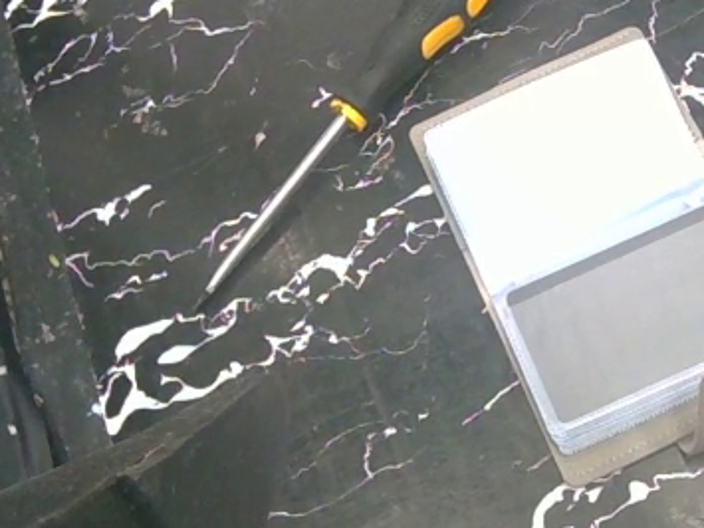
(1) Can you tell how much farther the camera is from the spot at x=252, y=183 than from the spot at x=564, y=334? Round it.
Solution: 9 cm
(2) What's the straight distance from the spot at x=474, y=431 over to the spot at x=564, y=334? Round it.
Solution: 5 cm
(3) What's the straight distance from the spot at x=556, y=165 over to the spot at x=387, y=62? Round it.
Solution: 9 cm
